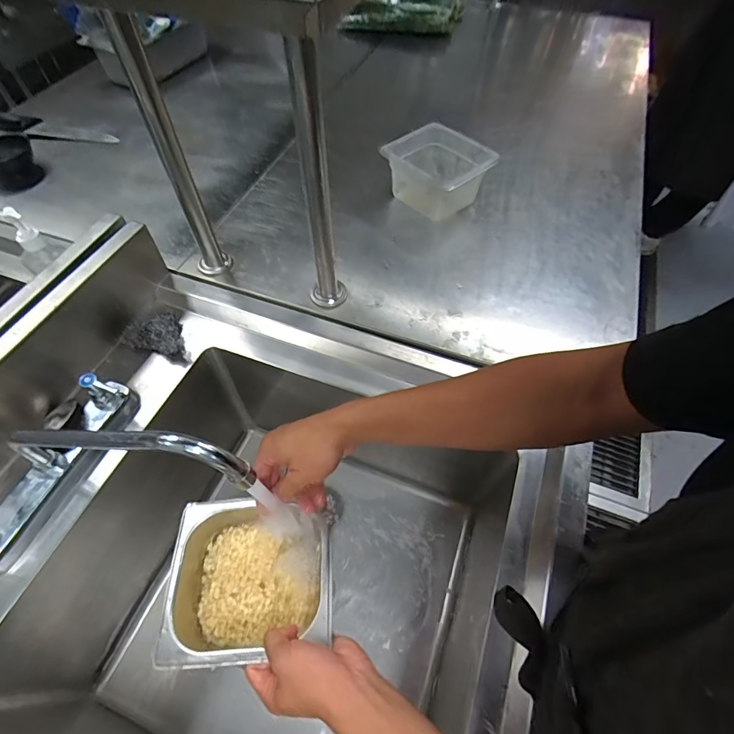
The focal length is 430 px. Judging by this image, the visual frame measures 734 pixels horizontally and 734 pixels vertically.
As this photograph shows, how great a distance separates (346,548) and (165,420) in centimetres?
44.0

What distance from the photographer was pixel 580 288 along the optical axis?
0.693 meters

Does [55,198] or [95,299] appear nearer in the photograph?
[95,299]

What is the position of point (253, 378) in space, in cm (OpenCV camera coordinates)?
(-19.0, 2.0, 71.5)

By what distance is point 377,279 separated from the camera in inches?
28.84

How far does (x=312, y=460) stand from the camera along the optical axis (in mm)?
416

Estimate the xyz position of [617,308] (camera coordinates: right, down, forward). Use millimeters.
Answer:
(394, -92, 669)

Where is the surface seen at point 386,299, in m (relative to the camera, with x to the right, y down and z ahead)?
(0.033, -0.113, 0.707)

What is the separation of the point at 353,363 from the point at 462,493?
0.354 metres

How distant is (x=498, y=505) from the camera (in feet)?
2.645

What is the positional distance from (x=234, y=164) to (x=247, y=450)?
60.9cm

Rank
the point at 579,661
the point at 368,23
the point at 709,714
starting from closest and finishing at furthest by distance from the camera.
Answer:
1. the point at 709,714
2. the point at 579,661
3. the point at 368,23

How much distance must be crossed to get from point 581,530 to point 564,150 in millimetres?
825

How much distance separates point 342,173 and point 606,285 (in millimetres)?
547

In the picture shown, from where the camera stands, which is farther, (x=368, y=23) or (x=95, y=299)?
(x=368, y=23)

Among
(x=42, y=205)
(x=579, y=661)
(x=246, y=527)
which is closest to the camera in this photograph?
(x=579, y=661)

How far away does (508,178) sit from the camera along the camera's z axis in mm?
865

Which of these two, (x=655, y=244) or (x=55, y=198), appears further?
(x=655, y=244)

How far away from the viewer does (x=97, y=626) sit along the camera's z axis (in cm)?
67.1

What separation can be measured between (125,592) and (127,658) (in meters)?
0.096

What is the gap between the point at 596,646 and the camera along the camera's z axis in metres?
0.291

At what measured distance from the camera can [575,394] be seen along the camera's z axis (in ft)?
1.186

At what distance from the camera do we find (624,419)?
1.172 feet
